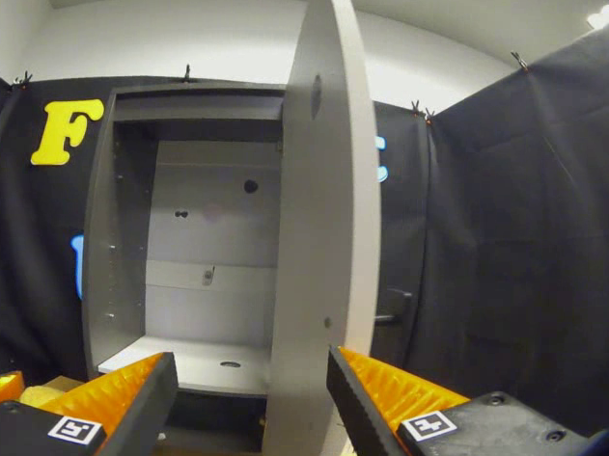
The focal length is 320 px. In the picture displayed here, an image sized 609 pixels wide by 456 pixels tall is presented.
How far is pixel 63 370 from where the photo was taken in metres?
0.721

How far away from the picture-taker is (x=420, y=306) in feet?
3.676

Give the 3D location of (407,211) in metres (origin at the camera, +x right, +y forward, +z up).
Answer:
(0.404, 1.155, 0.067)

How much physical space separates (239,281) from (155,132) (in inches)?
18.98

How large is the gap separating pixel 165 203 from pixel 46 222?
1.548 ft

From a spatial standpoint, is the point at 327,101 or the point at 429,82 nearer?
the point at 327,101

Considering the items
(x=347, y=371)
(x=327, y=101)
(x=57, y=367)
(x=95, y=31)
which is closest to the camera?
(x=347, y=371)

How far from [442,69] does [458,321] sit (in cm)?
163.4

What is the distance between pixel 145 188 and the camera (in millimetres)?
696

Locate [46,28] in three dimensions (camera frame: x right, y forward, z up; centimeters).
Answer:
(-122.9, 80.4, 115.2)

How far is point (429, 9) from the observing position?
153.8 centimetres

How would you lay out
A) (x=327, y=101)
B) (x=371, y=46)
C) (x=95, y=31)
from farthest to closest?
(x=371, y=46) → (x=95, y=31) → (x=327, y=101)

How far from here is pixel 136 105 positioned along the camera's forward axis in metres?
0.493

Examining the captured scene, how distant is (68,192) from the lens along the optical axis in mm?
794

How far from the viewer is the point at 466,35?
171.7 centimetres

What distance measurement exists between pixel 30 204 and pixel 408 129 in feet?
4.939

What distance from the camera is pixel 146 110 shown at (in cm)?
49.8

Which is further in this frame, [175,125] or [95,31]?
[95,31]

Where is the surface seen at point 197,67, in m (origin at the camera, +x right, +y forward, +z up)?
(-0.446, 1.136, 0.814)

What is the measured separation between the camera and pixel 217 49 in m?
1.197

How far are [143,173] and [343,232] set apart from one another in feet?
2.208

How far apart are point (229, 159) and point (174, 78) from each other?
597mm

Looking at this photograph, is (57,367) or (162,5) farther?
(162,5)
